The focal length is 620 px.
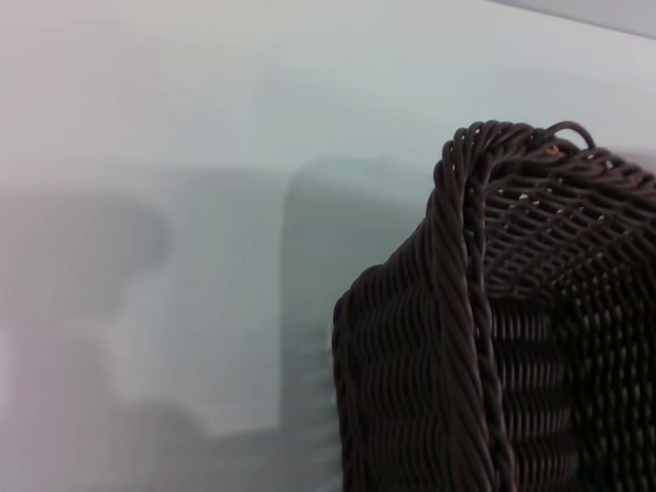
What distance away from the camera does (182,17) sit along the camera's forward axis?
357mm

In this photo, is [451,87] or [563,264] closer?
[563,264]

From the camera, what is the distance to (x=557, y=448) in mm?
336

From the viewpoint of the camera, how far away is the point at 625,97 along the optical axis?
515mm

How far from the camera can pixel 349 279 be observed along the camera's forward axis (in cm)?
33.9

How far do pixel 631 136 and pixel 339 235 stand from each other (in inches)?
11.46

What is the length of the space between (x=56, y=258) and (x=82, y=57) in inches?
4.32

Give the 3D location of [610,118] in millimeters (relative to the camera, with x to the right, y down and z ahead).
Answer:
(227, -102, 495)

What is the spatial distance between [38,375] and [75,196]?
0.08 meters

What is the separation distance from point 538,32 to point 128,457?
428 mm

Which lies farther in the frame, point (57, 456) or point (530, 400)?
point (530, 400)

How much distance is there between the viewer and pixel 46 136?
29.8 centimetres

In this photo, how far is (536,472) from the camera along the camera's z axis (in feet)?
1.06

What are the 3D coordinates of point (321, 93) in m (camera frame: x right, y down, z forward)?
(0.000, -0.094, 0.380)

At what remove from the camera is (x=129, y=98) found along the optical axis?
32.4 centimetres

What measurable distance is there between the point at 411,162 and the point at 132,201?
0.569 ft

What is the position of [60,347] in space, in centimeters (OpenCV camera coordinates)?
(-11.1, 4.2, 26.8)

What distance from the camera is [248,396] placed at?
29.3 centimetres

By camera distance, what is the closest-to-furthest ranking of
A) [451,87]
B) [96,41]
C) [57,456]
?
[57,456], [96,41], [451,87]

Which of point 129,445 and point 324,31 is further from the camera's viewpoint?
point 324,31

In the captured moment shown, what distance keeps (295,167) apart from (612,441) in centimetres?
22.4

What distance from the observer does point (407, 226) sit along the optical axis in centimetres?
37.0

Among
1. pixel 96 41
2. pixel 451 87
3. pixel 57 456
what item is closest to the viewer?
pixel 57 456
